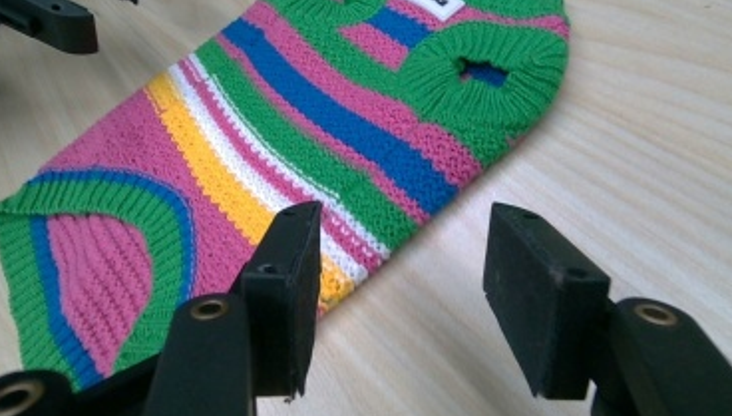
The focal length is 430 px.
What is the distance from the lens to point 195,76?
219 mm

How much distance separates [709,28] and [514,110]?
0.293ft

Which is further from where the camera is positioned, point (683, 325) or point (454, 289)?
point (454, 289)

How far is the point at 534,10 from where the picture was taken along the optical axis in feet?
0.60

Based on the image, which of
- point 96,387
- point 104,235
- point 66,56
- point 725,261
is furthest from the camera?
point 66,56

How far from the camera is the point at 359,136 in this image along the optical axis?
173 mm

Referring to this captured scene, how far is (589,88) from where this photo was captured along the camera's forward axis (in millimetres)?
171

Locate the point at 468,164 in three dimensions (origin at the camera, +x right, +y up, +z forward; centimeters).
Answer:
(3.7, 1.6, 15.7)

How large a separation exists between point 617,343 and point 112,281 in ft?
0.60

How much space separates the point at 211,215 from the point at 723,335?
0.584 feet

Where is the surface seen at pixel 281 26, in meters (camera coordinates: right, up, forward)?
(-0.042, 0.090, 0.213)

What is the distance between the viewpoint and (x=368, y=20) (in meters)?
0.21

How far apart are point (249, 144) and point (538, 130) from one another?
12.1 cm

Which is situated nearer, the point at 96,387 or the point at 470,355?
the point at 96,387

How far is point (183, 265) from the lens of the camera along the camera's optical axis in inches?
6.72

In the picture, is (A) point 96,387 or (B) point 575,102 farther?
(B) point 575,102

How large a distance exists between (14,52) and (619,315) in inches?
14.81

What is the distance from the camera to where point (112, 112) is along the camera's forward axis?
0.22 m

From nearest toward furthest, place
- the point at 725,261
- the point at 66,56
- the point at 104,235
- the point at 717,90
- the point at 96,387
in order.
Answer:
the point at 96,387 → the point at 725,261 → the point at 717,90 → the point at 104,235 → the point at 66,56

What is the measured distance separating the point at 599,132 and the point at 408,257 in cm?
8.6

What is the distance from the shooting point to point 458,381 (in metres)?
0.14

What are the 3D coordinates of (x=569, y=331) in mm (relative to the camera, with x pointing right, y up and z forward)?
(34, -20, 72)

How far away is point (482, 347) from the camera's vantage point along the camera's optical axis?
0.14 meters
